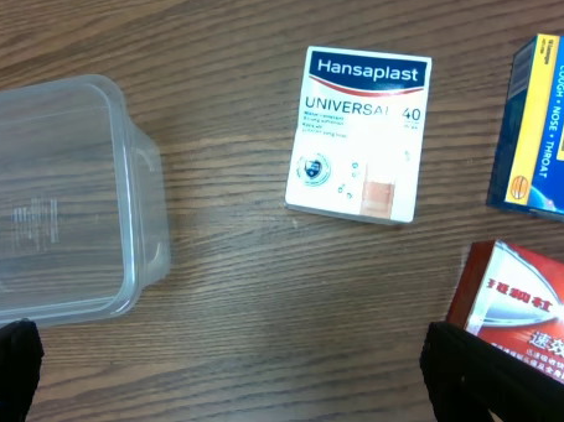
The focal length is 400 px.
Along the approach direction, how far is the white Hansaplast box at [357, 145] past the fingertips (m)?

~0.175 m.

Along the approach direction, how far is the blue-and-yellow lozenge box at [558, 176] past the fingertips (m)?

~0.155 m.

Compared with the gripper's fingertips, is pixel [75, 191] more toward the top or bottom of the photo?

Top.

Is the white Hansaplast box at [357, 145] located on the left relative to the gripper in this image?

Nope.

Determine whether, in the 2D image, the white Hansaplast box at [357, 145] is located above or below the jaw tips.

Above.

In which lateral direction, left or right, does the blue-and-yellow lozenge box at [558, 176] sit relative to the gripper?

Right.

